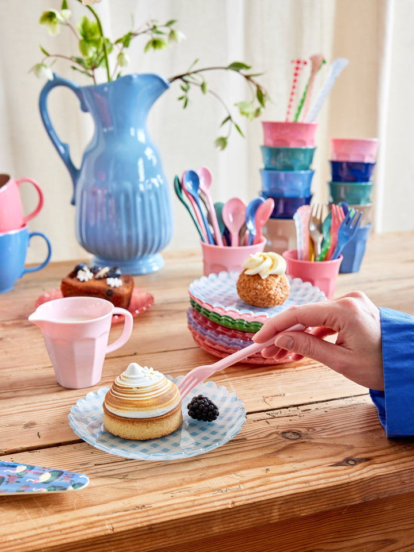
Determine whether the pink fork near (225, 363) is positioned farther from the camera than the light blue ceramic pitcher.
No
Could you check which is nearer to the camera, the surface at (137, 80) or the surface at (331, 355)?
surface at (331, 355)
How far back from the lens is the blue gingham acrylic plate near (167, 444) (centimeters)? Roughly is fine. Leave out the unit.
71
